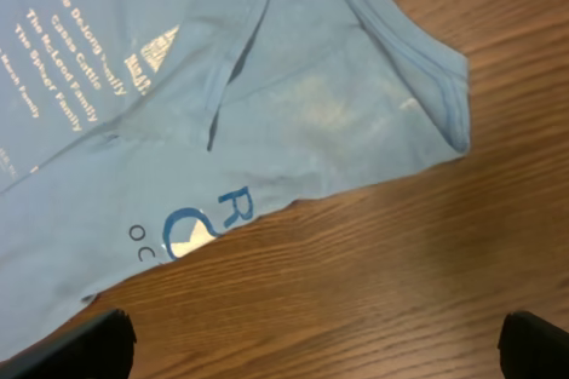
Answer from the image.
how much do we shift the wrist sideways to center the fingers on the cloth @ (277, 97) 3.0 cm to the left.
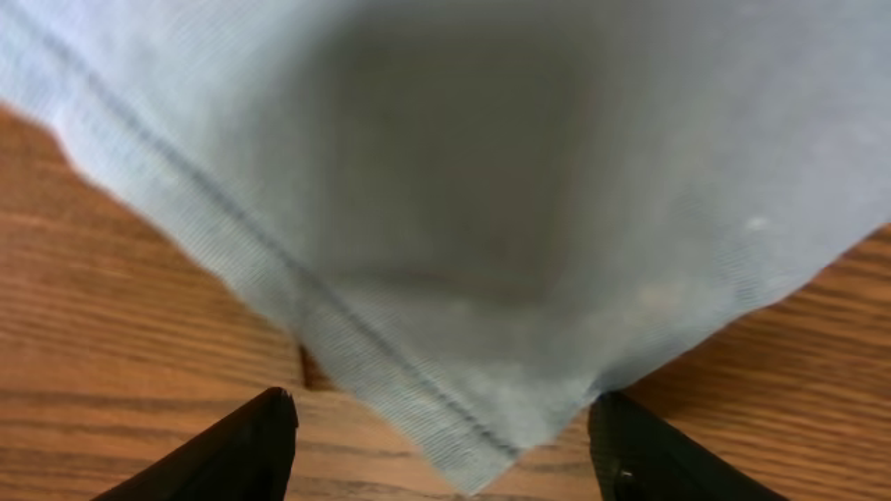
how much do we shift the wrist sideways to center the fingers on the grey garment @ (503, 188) 1.1 cm to the right.
